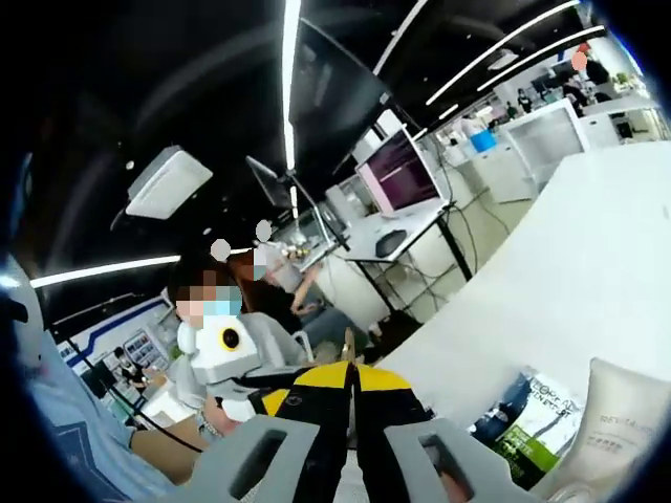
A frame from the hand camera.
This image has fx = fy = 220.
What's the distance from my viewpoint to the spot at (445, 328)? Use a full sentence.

From where the picture was taken, the spot at (445, 328) is about 35.5cm away.

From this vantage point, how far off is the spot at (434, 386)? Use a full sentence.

The scene depth at the spot at (434, 386) is 26.0cm.

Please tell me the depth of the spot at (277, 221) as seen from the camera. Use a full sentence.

The distance between the lens and the spot at (277, 221) is 416.0cm.

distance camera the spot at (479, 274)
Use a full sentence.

Measured from the camera, the spot at (479, 274) is 41.6cm away.

